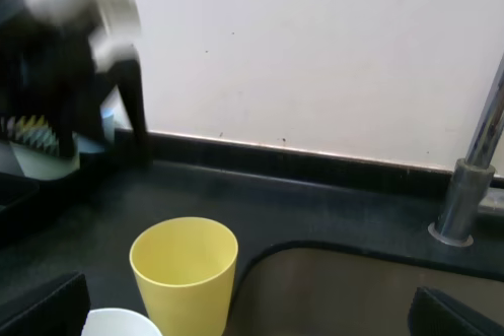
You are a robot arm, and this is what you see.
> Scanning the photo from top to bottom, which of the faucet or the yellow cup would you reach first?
the faucet
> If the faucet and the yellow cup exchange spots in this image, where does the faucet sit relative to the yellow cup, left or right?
left
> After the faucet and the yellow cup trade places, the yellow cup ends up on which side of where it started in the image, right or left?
right
